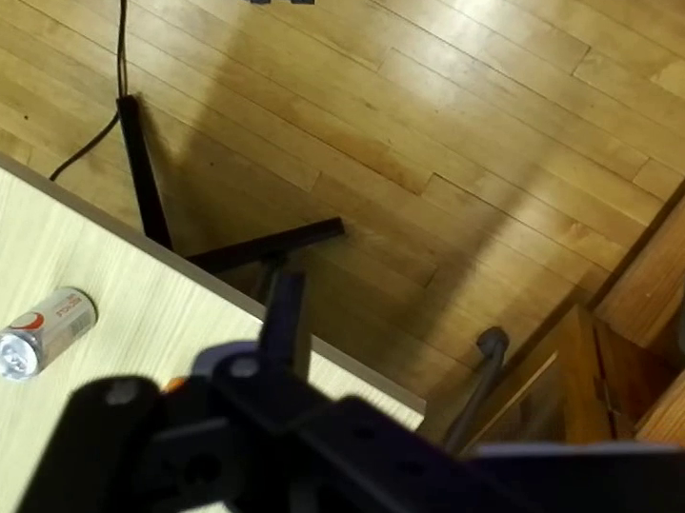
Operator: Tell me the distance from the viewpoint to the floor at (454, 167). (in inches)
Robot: 50.3 inches
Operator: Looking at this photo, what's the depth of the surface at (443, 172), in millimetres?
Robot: 1284 millimetres
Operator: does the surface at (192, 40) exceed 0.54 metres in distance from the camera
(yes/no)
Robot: yes
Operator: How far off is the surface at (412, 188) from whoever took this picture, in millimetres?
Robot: 1308 millimetres
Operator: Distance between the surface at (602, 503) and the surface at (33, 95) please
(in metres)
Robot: 1.454 metres
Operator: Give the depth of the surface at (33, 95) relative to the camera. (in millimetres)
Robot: 1355 millimetres
